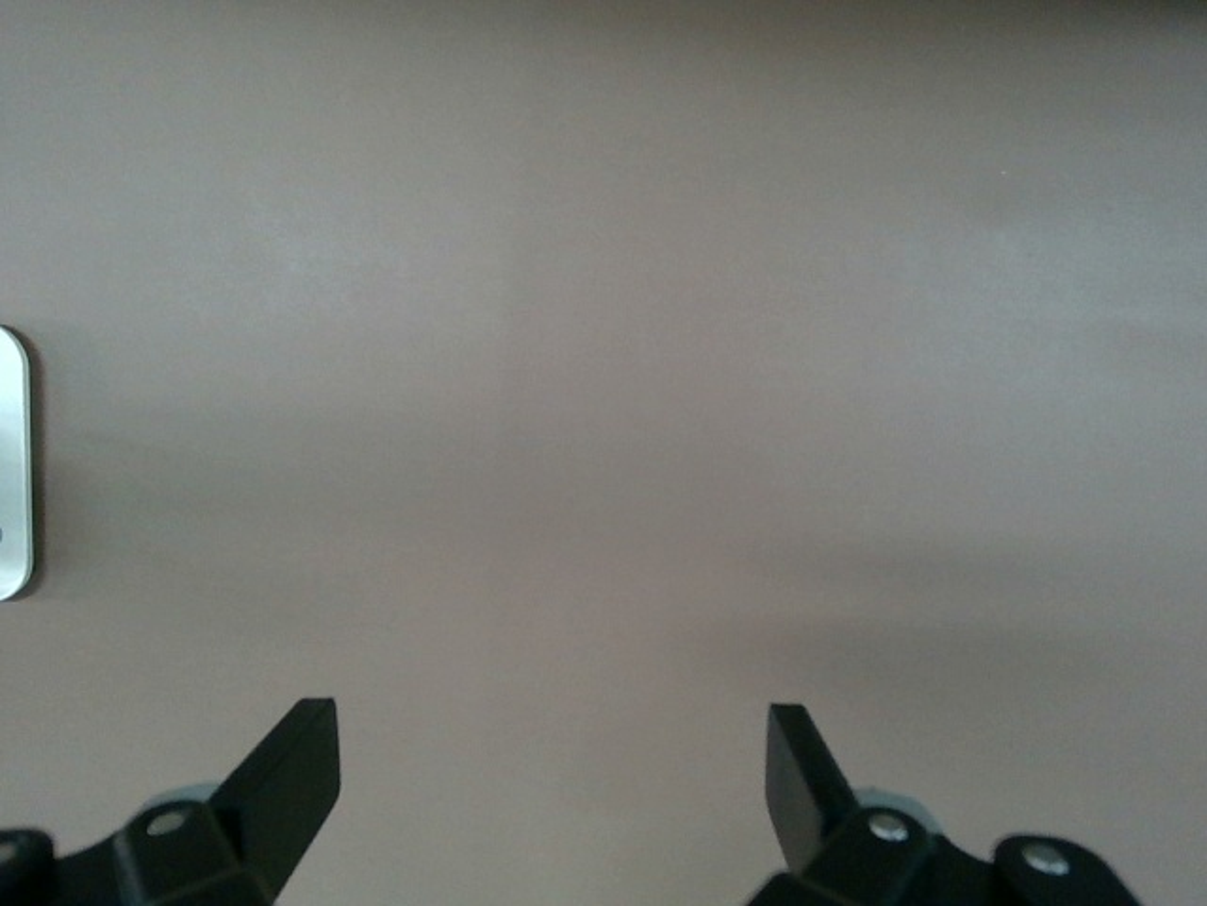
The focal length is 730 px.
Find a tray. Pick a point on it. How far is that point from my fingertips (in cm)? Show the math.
Where the fingertips would meet: pixel (560, 721), depth ≈ 16.4 cm
Tray: pixel (12, 463), depth ≈ 56.4 cm
Forward = object depth − fingertip depth = 56.4 − 16.4 = 40.0 cm
Right of the fingertips ≈ -45.4 cm
Down from the fingertips ≈ -5.4 cm
Total distance = √(forward² + right² + down²) = √(40.0² + (-45.4)² + (-5.4)²) = 60.7 cm
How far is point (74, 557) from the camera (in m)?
0.580
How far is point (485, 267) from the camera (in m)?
0.548
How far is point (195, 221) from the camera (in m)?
0.547
